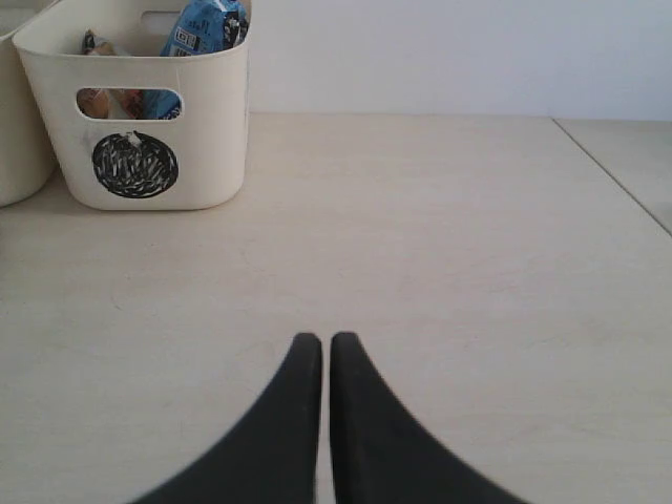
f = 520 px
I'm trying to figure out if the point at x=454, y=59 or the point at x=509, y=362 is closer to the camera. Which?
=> The point at x=509, y=362.
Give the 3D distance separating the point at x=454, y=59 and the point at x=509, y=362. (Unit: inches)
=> ~16.3 inches.
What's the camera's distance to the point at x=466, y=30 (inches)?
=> ~24.3 inches.
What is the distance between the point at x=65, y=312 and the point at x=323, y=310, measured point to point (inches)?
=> ~7.2 inches.
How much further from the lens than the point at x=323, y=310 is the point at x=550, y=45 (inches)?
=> ~9.9 inches.
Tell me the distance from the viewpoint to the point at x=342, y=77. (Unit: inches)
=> ~25.3 inches.
